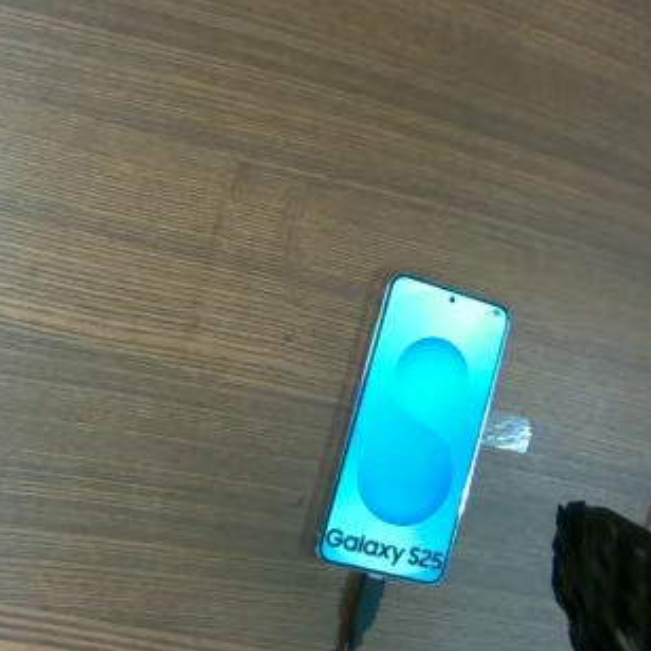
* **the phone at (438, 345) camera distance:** 13.6 inches
